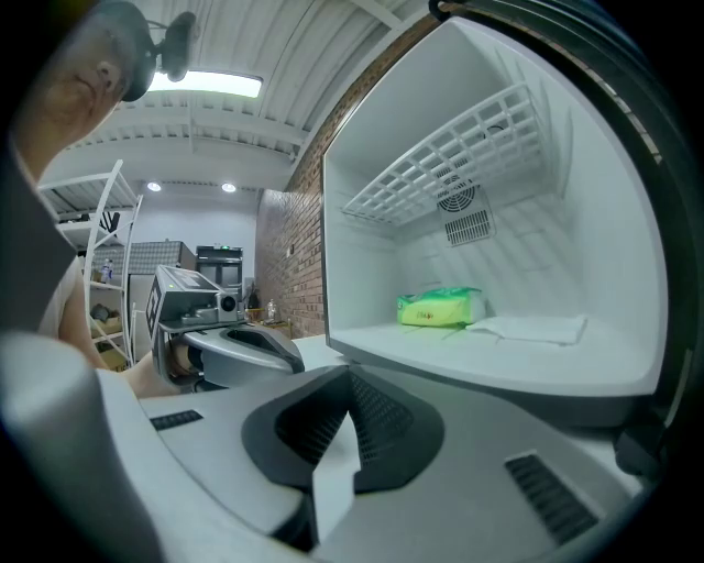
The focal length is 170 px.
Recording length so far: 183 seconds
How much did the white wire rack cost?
Can't tell from the photo.
I'm wondering how far the point at (468, 381) is from the green packet at (440, 308).
12.1 centimeters
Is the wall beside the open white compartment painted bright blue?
No, it isn't.
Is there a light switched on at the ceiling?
Yes, there is.
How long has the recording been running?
The recording has been running for 183 seconds.
Check which of the green packet at (440, 308) and the point at (468, 381) is farther from the camera.
the green packet at (440, 308)
